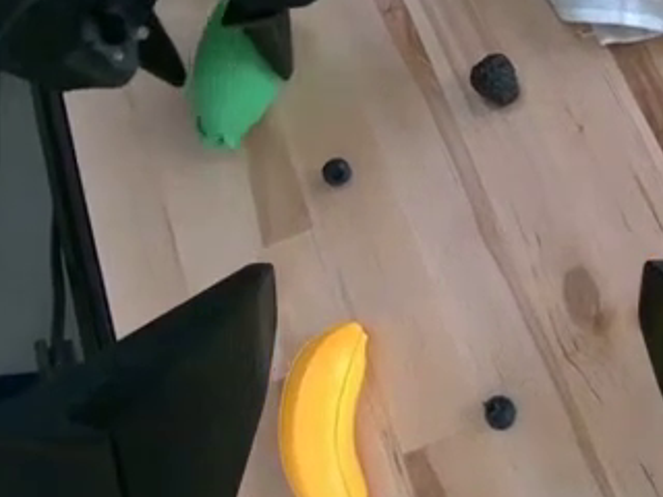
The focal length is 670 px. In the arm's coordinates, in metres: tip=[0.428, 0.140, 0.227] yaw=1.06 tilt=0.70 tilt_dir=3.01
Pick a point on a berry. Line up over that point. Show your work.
Berry: pixel (494, 77)
Where the gripper would land: (568, 342)
Offset right in the picture ≈ -0.027 m
Offset up in the picture ≈ 0.132 m
Picture right, in the arm's axes = (cos(yaw), sin(yaw)) = (cos(1.06), sin(1.06)) = (0.489, 0.872)
Picture up, in the arm's axes = (-sin(yaw), cos(yaw)) = (-0.872, 0.489)
Move = offset right * picture right + offset up * picture up = -0.027 * (0.489, 0.872) + 0.132 * (-0.872, 0.489) = (-0.128, 0.041) m
Goal = tip + move = (0.428, 0.140) + (-0.128, 0.041) = (0.300, 0.181) m
Distance to move = sqrt((-0.128)^2 + 0.041^2) = 0.134 m
Already lined up (within 0.02 m)? 0.134 >= 0.02, so no
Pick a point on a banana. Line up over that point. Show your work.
Banana: pixel (322, 388)
Where the gripper would land: (568, 342)
Offset right in the picture ≈ -0.112 m
Offset up in the picture ≈ -0.021 m
Picture right, in the arm's axes = (cos(yaw), sin(yaw)) = (cos(1.06), sin(1.06)) = (0.489, 0.872)
Picture up, in the arm's axes = (-sin(yaw), cos(yaw)) = (-0.872, 0.489)
Move = offset right * picture right + offset up * picture up = -0.112 * (0.489, 0.872) + (-0.021) * (-0.872, 0.489) = (-0.036, -0.108) m
Goal = tip + move = (0.428, 0.140) + (-0.036, -0.108) = (0.392, 0.032) m
Distance to move = sqrt((-0.036)^2 + (-0.108)^2) = 0.114 m
Already lined up (within 0.02 m)? 0.114 >= 0.02, so no
